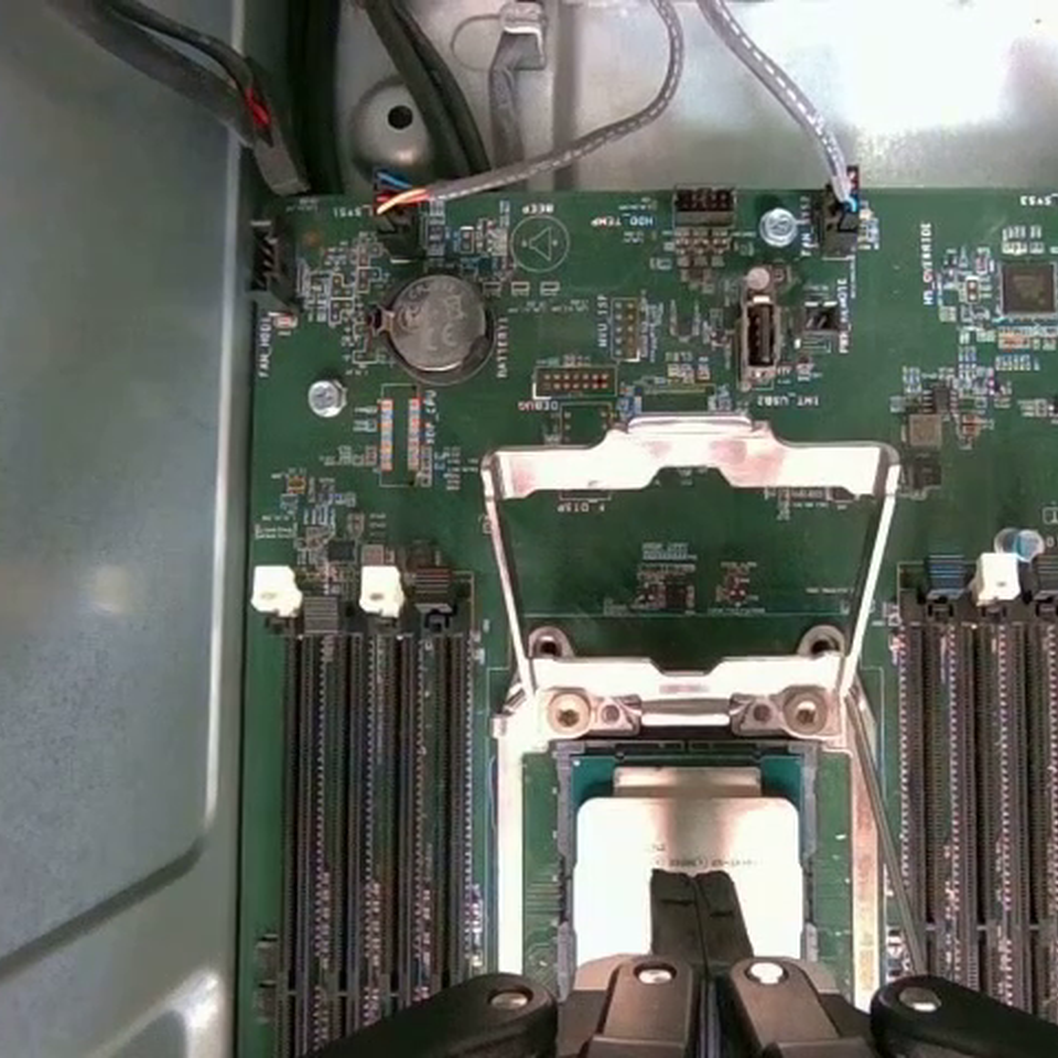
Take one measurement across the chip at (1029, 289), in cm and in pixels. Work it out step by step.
Actual size ≈ 1.1 cm
Endpoints: (1001, 289), (1056, 289)
Size in pixels = 1056 − 1001 = 55 px
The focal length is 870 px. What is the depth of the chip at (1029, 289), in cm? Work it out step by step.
Depth = focal length × actual size / size in pixels = 870 × 1.1 / 55 = 17.4 cm
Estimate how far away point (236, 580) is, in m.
0.178
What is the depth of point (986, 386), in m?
0.179
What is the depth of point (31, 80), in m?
0.121
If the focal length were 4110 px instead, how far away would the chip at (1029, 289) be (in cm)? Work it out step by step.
Depth = focal length × actual size / size in pixels = 4110 × 1.1 / 55 = 82.2 cm
